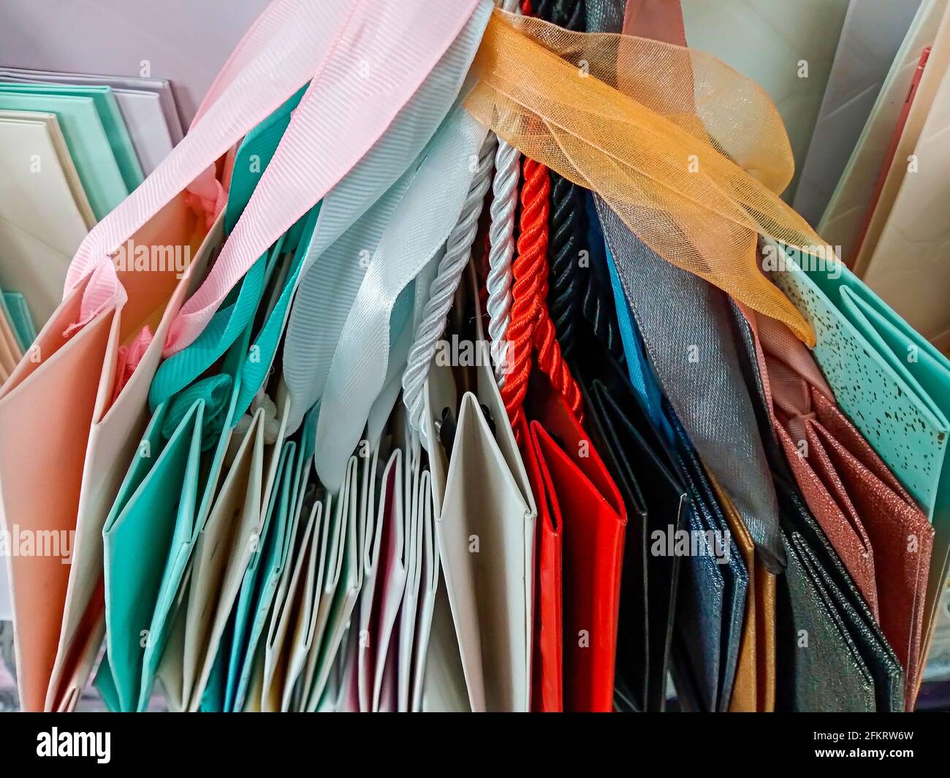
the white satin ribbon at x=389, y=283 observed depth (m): 0.31
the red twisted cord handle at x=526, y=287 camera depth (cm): 32
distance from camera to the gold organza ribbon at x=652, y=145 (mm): 300
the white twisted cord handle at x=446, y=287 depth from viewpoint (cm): 32
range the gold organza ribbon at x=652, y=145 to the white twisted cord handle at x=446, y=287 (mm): 94
